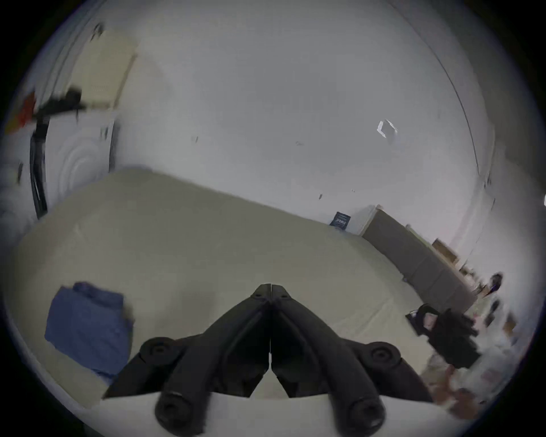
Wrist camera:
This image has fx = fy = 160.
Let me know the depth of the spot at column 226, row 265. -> 52.1 centimeters
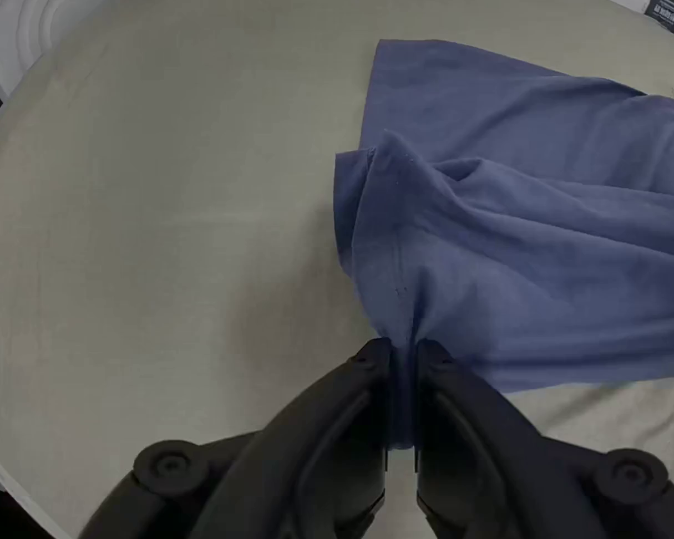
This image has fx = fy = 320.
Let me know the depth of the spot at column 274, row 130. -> 21.1 centimeters
